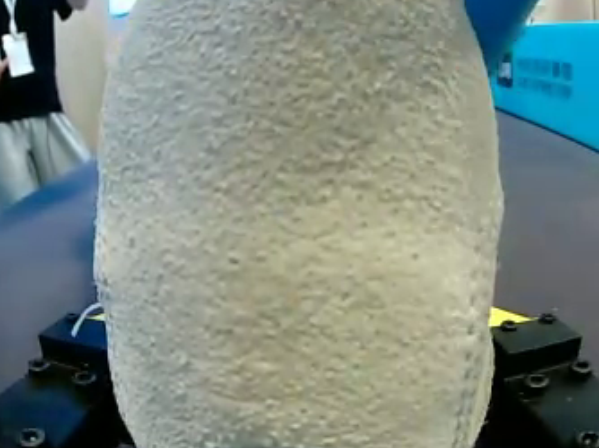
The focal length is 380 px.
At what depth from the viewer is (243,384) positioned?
0.049 meters

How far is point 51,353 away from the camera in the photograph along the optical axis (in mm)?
76

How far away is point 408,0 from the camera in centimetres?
5.0

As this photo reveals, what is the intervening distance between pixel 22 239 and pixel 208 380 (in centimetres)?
29.9

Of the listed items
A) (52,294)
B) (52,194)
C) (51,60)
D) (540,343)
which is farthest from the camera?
(51,60)

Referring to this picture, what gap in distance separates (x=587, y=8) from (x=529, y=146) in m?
1.925

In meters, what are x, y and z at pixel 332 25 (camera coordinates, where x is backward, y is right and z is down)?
(-0.049, 0.005, -0.028)

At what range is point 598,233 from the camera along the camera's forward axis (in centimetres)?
18.5

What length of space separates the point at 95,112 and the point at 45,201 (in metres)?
1.957

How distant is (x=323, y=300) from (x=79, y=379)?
0.202 feet

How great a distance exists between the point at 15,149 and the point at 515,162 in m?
1.165

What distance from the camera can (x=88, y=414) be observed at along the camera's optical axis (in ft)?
0.192

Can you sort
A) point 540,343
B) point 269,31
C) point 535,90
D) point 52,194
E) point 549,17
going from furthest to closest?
point 549,17, point 535,90, point 52,194, point 540,343, point 269,31

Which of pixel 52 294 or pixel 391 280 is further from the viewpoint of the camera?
pixel 52 294

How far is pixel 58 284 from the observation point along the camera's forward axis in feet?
0.648

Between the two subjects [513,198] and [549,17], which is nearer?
[513,198]

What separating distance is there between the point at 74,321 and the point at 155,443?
5.1cm

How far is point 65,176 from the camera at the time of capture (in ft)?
1.360

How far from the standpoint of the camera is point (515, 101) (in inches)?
18.93

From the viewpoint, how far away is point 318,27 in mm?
49

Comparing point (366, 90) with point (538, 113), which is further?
point (538, 113)

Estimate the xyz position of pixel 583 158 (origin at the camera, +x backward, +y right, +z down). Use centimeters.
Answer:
(-30.1, 28.9, -5.4)

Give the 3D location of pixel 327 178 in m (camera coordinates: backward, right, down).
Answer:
(-0.051, 0.004, -0.006)
